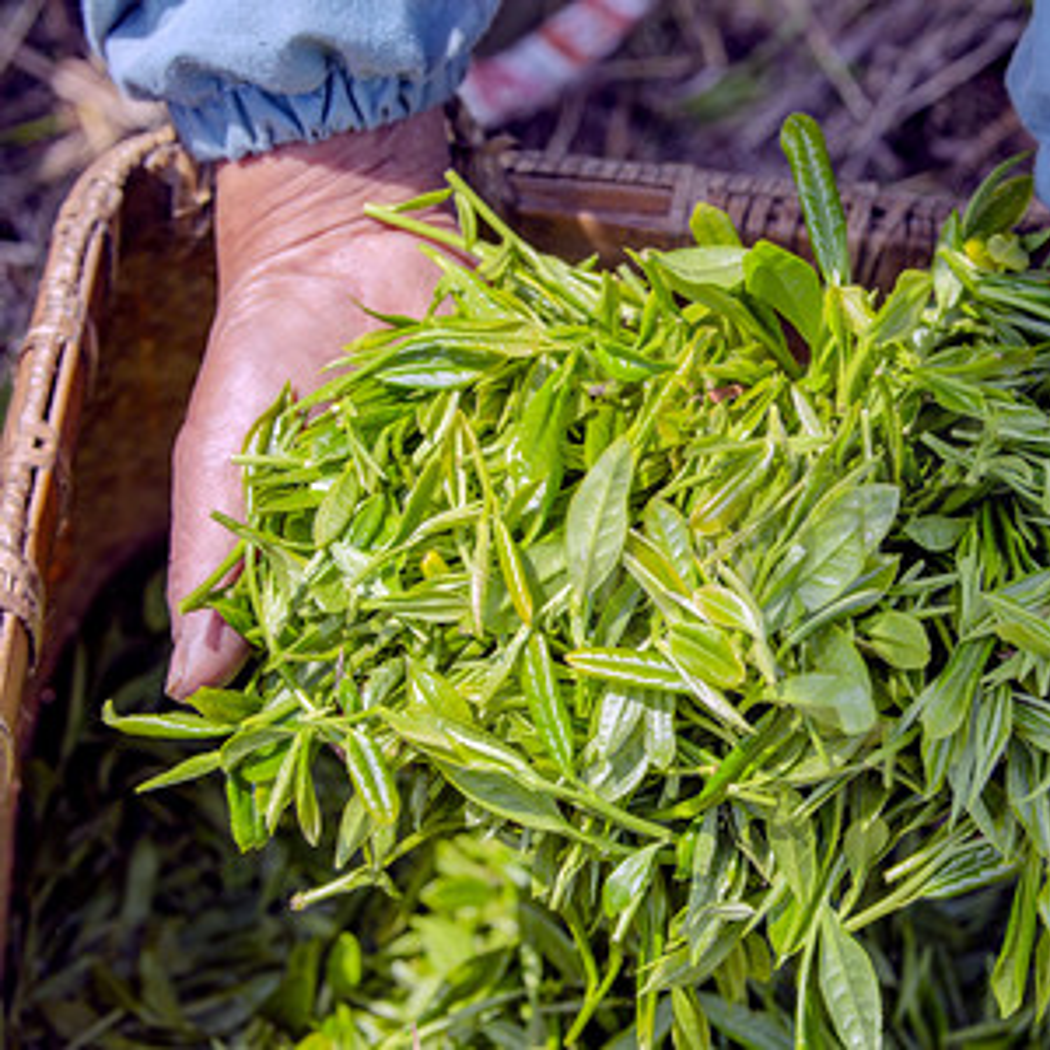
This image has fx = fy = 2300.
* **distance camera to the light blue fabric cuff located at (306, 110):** 59.2 centimeters
